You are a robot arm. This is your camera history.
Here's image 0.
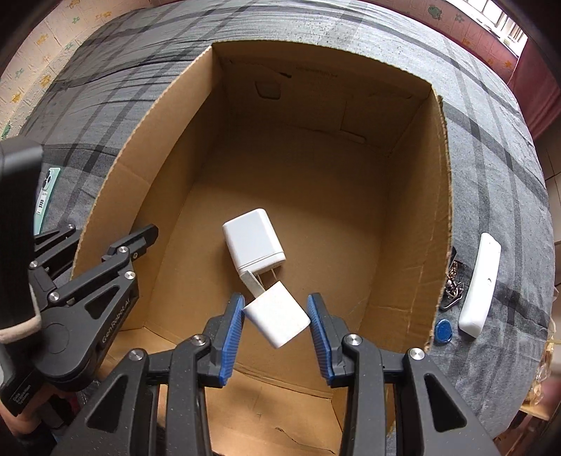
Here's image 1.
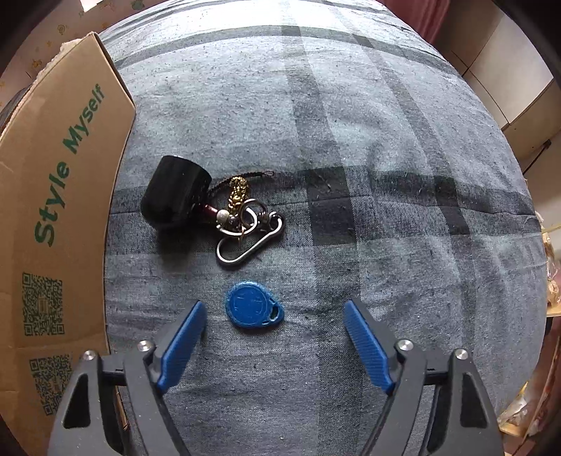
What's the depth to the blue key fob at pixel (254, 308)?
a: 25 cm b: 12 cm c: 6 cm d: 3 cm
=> b
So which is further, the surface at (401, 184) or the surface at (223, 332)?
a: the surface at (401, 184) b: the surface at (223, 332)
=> a
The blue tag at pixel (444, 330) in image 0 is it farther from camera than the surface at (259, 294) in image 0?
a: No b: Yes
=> b
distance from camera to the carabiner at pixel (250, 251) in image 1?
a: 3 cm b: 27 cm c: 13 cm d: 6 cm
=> c
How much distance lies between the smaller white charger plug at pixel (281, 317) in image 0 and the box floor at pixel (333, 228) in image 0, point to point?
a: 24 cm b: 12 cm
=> b
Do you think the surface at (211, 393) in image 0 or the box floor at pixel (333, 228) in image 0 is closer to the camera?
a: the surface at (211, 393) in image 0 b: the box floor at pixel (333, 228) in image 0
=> a
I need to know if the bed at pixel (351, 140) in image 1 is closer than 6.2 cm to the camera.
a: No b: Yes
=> a
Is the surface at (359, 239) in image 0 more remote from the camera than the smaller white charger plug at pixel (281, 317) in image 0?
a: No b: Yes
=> b
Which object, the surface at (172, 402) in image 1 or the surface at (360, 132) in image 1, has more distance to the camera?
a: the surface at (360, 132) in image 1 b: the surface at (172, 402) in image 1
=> a
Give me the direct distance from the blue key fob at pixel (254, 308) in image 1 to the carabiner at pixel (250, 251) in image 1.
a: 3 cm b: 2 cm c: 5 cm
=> a
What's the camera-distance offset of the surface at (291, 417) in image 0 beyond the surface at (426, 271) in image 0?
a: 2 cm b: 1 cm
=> a
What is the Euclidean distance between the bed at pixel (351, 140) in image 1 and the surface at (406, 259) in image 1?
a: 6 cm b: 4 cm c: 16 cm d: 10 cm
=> d
